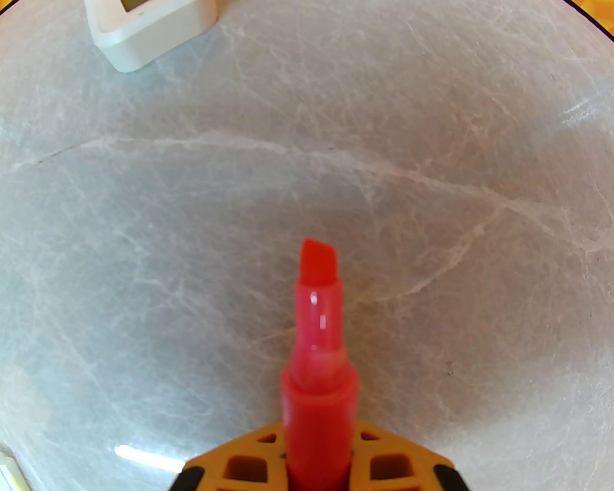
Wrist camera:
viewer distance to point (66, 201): 3.9 in
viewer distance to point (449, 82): 4.3 in
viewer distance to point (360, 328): 4.1 in
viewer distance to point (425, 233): 4.2 in
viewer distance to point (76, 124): 4.0 in
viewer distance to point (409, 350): 4.1 in
